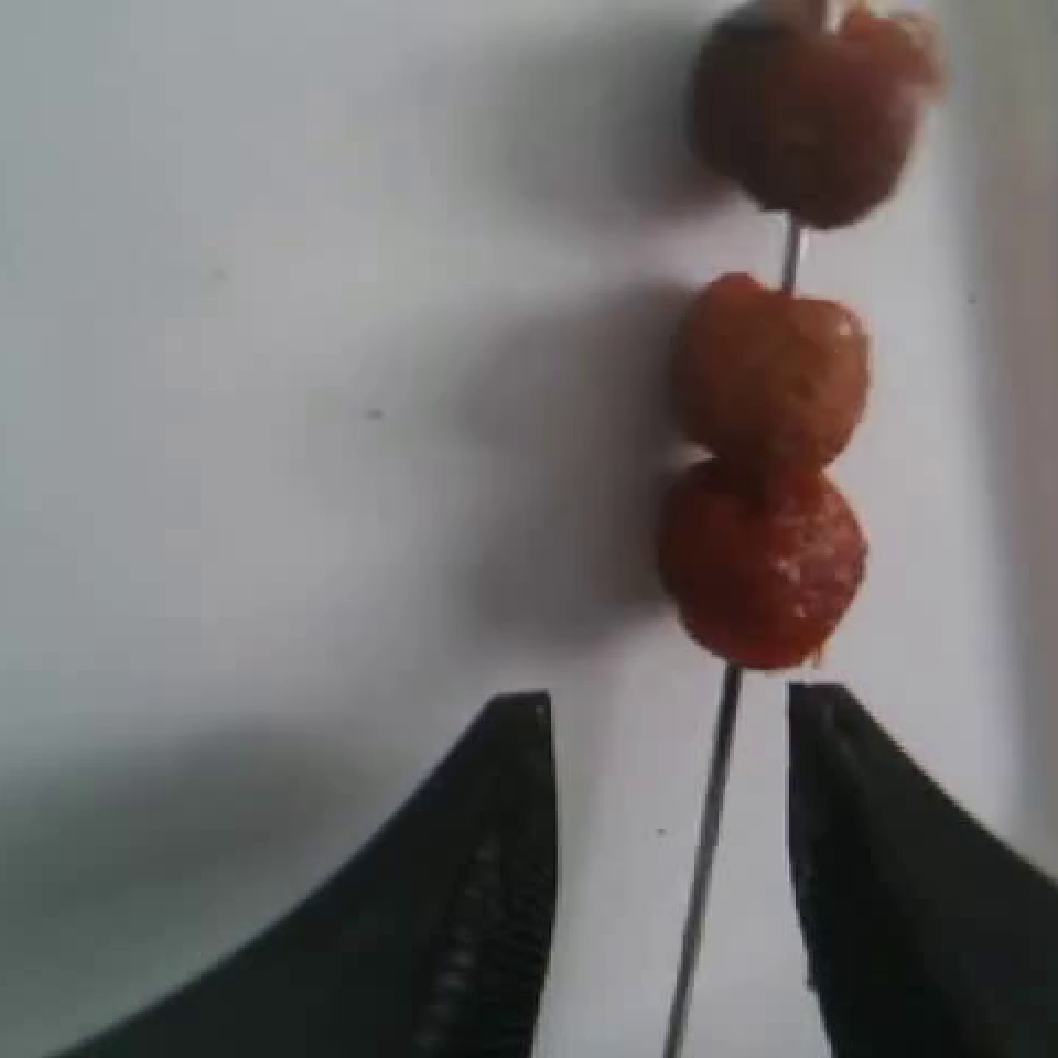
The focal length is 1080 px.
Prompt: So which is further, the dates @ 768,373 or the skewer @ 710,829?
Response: skewer

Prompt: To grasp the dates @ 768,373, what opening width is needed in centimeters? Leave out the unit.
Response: 2.3

